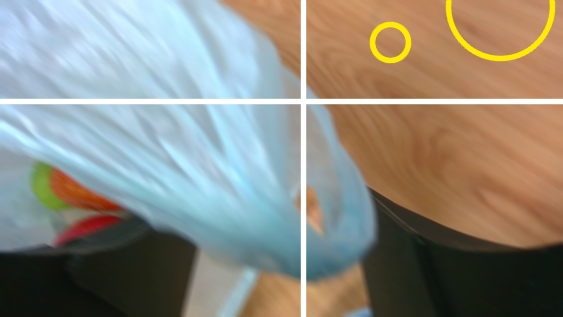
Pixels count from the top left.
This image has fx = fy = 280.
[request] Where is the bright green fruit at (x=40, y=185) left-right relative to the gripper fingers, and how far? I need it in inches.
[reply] About 10.5in to the left.
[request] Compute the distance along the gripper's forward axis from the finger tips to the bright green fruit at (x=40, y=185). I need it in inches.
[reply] The bright green fruit at (x=40, y=185): 3.7in.
